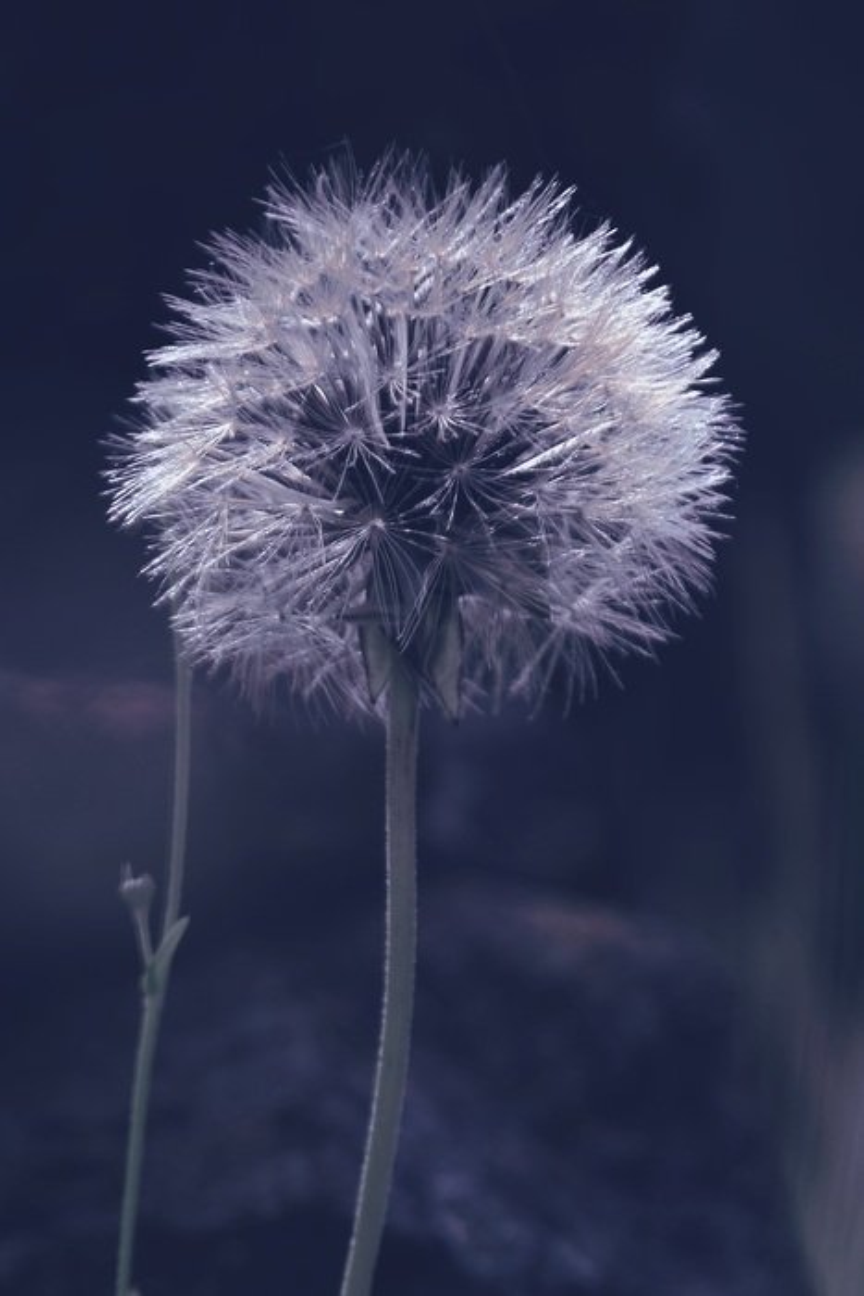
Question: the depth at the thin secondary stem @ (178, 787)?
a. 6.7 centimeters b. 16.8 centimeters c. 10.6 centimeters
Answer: b.

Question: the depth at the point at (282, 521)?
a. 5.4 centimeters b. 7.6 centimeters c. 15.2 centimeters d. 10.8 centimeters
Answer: c.

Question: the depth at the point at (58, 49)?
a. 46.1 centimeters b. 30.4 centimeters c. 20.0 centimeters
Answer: c.

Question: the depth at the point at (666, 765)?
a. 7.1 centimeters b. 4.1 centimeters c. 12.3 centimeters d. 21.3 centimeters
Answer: d.

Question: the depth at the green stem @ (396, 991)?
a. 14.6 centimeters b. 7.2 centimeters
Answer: a.

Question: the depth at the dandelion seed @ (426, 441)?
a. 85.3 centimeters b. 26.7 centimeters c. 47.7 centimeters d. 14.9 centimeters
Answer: d.

